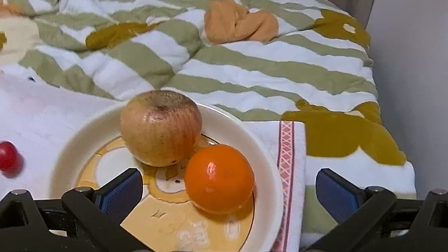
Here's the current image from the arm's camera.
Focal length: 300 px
the orange near (217,175) width, estimated:
5.7cm
the plate z-depth:
23.3cm
lens-to-orange near (217,175) distance:
22.7cm
depth at the cloth near (37,117):
29.6cm
